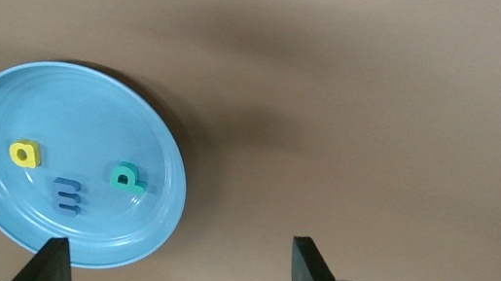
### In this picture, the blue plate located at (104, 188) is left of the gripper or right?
left

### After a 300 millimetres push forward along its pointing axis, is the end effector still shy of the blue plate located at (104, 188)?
no

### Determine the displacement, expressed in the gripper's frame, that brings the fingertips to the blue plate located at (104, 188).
left by 81 millimetres, down by 29 millimetres, forward by 169 millimetres

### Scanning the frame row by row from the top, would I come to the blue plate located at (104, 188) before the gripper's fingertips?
yes

